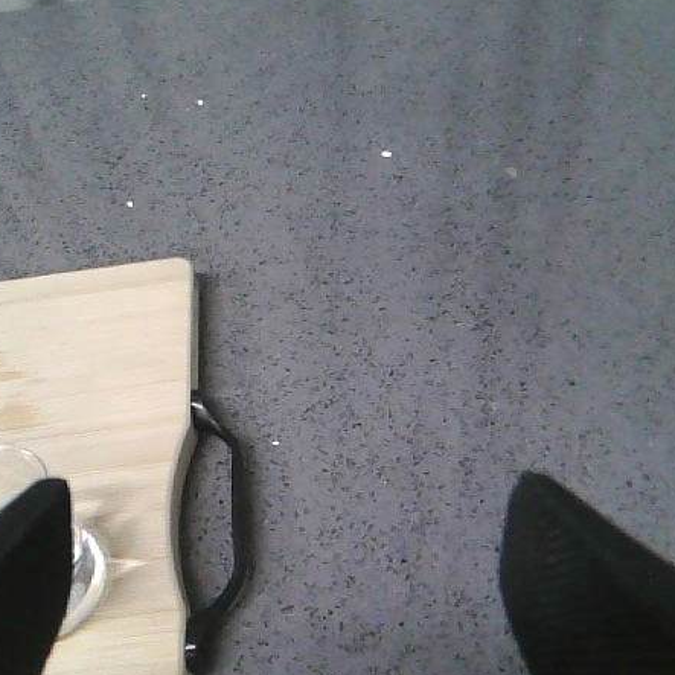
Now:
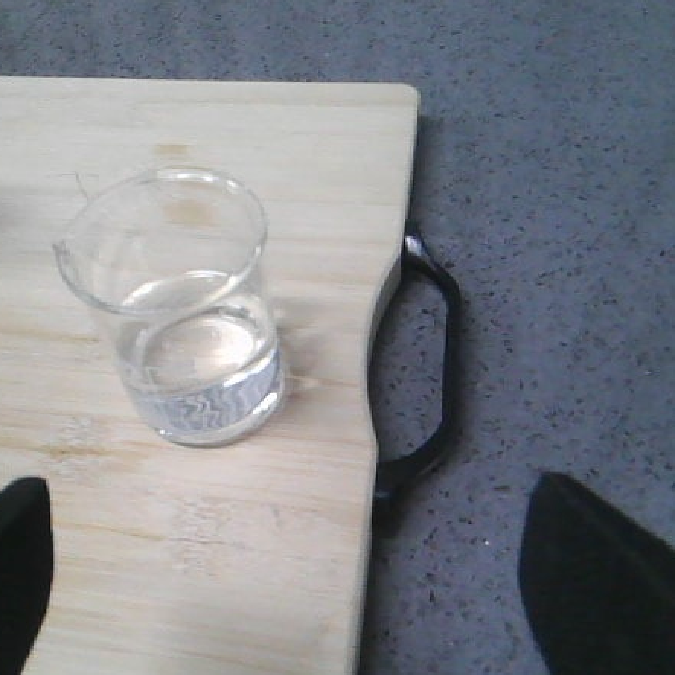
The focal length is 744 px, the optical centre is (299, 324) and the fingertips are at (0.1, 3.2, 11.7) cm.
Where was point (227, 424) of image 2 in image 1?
[65, 620]
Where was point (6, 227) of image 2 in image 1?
out of view
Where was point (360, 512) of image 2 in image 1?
[176, 669]
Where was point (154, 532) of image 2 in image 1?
out of view
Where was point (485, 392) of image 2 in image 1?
[270, 526]
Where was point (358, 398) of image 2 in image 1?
[167, 568]
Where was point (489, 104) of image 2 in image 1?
[254, 252]
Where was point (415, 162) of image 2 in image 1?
[198, 325]
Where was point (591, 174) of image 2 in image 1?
[337, 308]
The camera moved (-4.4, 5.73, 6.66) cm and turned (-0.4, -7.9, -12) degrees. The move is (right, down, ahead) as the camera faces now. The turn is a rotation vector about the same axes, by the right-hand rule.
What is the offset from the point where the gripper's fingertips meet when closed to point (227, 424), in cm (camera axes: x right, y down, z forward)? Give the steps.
In image 1: (65, 620)
Lens distortion: small
With the camera's turn undone = (65, 620) rotated by (0.4, 7.9, 12) degrees = (121, 561)
Disparity in y = 561 − 424 = 137 px
Pixels from centre = 561 − 324 = 237 px
Depth = (focal length × move down − pixels from centre × move ahead) / disparity = (744 × 5.73 − 237 × 6.66) / 137 = (4263.12 − 1578.42) / 137 = 2684.7 / 137 = 19.6 cm
Right of the camera = (x − centre x) × depth / focal length = (227 − 299) × 19.6 / 744 = -1.9 cm
Down from the camera = (y − centre y) × depth / focal length = (424 − 324) × 19.6 / 744 = 2.6 cm
From the fingertips = (right, down, depth) − fingertips = (-1.9, 2.6, 19.6) − (0.1, 3.2, 11.7) = (-2.0, -0.6, 7.9) cm
Between the fingers? no
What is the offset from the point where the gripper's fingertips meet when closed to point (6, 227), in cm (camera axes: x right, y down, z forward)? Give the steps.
In image 1: out of view, so can't triangulate
Estimated depth ≈ 27.6 cm
Right of the camera = (x − centre x) × depth / focal length = (6 − 299) × 27.6 / 744 = -10.9 cm
Down from the camera = (y − centre y) × depth / focal length = (227 − 324) × 27.6 / 744 = -3.6 cm
From the fingertips = (right, down, depth) − fingertips = (-10.9, -3.6, 27.6) − (0.1, 3.2, 11.7) = (-11.0, -6.8, 15.9) cm
Between the fingers? no
